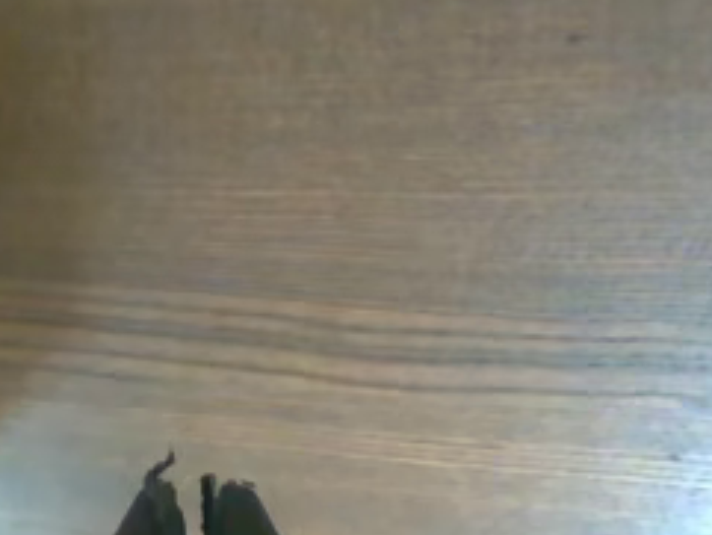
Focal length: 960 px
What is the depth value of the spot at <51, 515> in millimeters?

379 mm.

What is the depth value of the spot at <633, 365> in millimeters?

327 mm.

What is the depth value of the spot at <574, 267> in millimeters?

321 mm.

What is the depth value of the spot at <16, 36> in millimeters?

328 mm.

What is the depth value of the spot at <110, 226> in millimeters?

342 mm.

